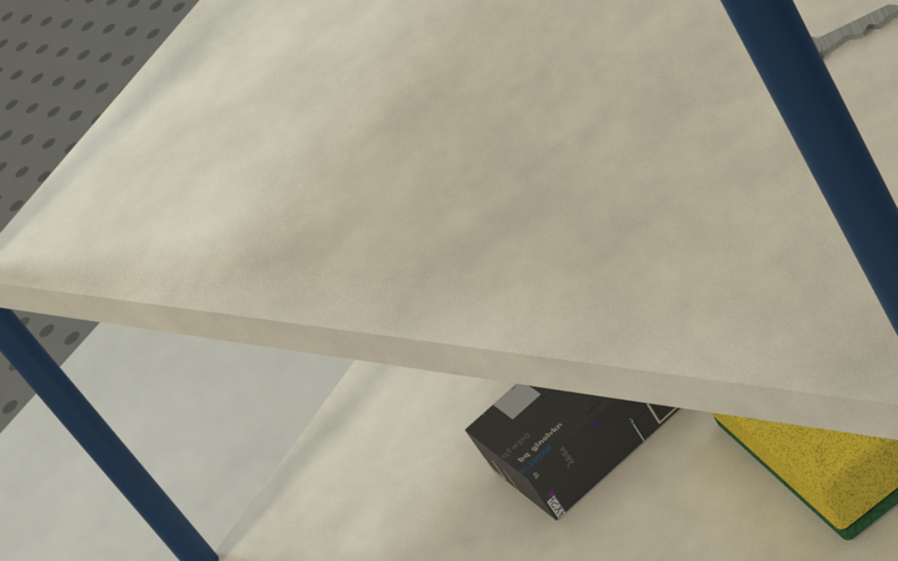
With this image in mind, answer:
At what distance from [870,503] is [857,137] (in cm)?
34.9

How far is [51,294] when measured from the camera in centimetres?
93.4

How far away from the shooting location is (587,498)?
99.0cm

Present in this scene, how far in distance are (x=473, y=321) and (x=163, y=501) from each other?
32.2 centimetres

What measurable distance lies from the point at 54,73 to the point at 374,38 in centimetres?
231.1

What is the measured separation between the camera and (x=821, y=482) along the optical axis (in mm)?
882

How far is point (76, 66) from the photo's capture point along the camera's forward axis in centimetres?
317.6

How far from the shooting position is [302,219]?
34.52 inches

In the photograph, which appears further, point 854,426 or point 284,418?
point 284,418

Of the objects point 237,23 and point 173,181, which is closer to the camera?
point 173,181

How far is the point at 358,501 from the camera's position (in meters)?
1.064

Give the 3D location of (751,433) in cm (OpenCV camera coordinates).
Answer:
(12.2, 6.2, 92.4)

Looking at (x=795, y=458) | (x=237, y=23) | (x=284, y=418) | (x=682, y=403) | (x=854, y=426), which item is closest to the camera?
(x=854, y=426)

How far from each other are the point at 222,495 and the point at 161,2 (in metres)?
2.122

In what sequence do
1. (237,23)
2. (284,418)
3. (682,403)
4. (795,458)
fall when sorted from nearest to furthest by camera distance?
(682,403) → (795,458) → (237,23) → (284,418)

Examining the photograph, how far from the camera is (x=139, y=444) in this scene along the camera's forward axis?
3.985 feet

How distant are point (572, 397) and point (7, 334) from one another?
0.245m

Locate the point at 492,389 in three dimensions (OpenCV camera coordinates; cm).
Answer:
(2.1, 5.1, 107.5)

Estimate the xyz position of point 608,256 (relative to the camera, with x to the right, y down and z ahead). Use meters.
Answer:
(0.053, -0.008, 0.767)

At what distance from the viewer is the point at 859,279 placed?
0.698m

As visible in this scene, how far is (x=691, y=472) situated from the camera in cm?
97.0

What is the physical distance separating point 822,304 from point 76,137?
2.410m

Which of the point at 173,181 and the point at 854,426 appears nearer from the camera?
the point at 854,426
